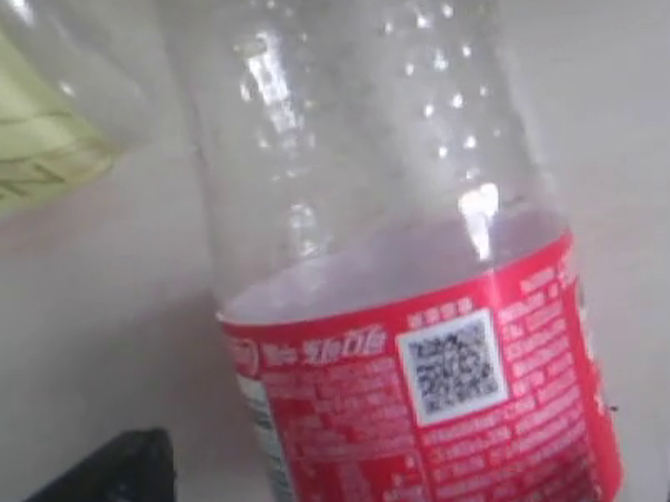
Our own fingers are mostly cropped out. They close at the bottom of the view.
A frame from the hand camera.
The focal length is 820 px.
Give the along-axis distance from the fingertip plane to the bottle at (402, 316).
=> 0.6 cm
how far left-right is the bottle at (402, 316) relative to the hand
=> 0.5 cm to the left
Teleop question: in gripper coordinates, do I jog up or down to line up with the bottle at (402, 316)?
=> up
